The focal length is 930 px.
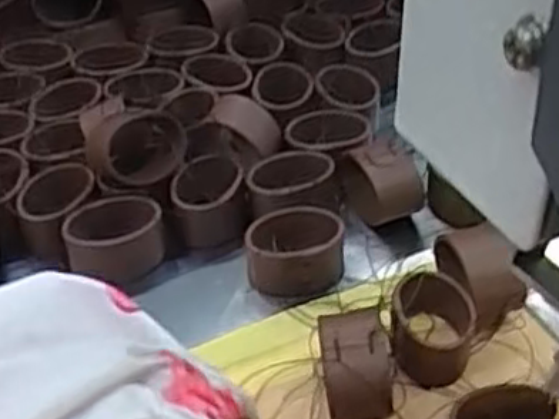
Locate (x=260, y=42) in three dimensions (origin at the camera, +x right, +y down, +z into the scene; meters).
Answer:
(-0.008, -0.073, 0.410)

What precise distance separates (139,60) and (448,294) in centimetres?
17.4

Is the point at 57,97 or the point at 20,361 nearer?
the point at 20,361

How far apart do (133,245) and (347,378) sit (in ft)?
0.30

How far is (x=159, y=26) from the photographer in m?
0.41

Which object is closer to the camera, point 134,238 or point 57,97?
point 134,238

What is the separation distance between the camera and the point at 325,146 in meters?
0.34

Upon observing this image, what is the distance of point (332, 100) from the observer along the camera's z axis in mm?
362

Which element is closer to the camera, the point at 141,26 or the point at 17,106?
the point at 17,106

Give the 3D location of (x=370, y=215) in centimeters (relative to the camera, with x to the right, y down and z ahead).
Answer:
(3.2, 0.2, 32.6)

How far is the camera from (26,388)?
191 mm

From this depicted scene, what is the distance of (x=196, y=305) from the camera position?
308mm

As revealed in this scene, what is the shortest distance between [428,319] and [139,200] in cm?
10.5

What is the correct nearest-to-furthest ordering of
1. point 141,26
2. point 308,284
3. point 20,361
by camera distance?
point 20,361 → point 308,284 → point 141,26

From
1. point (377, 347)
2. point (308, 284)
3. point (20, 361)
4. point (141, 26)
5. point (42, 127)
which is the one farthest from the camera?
point (141, 26)

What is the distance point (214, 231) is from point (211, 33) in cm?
11.6

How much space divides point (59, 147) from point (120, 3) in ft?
0.31

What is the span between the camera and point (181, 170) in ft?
1.08

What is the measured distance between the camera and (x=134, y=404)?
19.0 centimetres

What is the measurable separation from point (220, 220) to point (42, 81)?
109 mm

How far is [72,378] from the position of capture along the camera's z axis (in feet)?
0.63

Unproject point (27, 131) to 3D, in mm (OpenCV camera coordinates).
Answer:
(-94, -29, 352)

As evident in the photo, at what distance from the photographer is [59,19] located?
0.42 m
